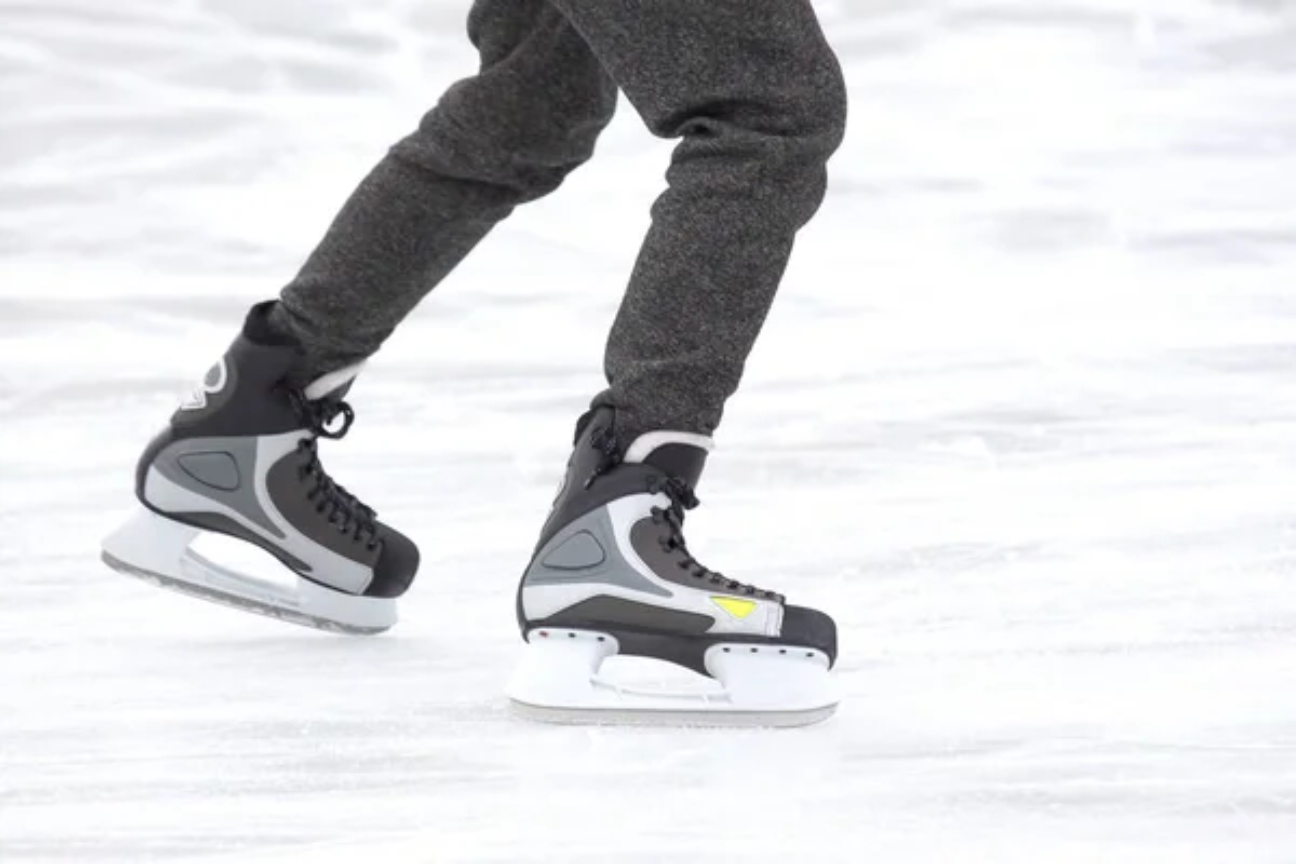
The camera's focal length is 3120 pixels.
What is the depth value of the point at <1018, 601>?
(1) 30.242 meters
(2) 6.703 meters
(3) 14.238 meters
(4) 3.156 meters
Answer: 4
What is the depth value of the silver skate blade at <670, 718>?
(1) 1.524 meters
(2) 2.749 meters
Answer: 2
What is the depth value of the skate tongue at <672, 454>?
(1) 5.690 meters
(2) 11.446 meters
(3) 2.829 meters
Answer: 3
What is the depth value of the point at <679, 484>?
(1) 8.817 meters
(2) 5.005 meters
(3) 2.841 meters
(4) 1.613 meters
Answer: 3
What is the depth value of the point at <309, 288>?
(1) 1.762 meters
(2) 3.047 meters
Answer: 2
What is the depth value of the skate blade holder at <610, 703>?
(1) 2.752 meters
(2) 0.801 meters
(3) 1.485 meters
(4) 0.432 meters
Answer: 1
